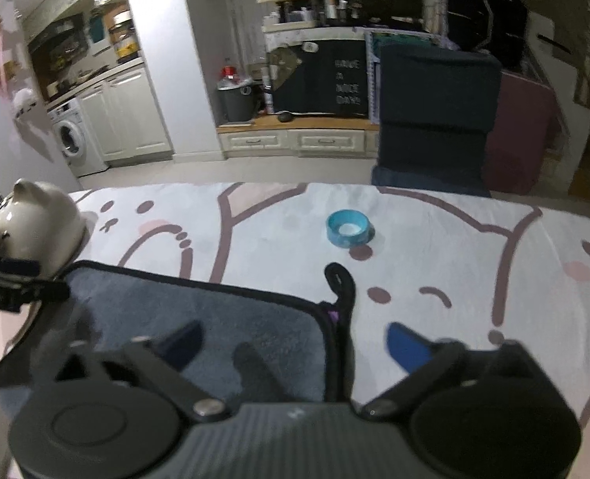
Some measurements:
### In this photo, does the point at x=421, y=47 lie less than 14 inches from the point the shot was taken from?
no

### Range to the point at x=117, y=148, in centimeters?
The depth is 216.8 centimeters.

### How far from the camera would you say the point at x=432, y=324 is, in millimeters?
180 millimeters, roughly.

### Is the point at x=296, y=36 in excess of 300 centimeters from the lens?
no

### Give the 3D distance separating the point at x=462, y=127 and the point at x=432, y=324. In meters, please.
0.811 meters or so.

